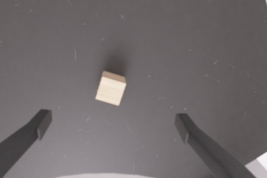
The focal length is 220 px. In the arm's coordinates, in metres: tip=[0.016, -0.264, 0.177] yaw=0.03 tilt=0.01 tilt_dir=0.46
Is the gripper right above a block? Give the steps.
Block: at (111, 88)
Where the gripper would land: (113, 80)
Offset right in the picture ≈ -0.002 m
Offset up in the picture ≈ -0.010 m
Picture right, in the arm's axes = (cos(yaw), sin(yaw)) = (cos(0.03), sin(0.03)) = (1.000, 0.030)
Picture up, in the arm's axes = (-sin(yaw), cos(yaw)) = (-0.030, 1.000)
Move = offset right × picture right + offset up × picture up = -0.002 × (1.000, 0.030) + (-0.010) × (-0.030, 1.000) = (-0.002, -0.010) m
Target = tip + move = (0.016, -0.264) + (-0.002, -0.010) = (0.014, -0.274) m
Length of the move = √((-0.002)² + (-0.010)²) = 0.010 m
Lined up (within 0.02 m)? 0.010 < 0.02, so yes
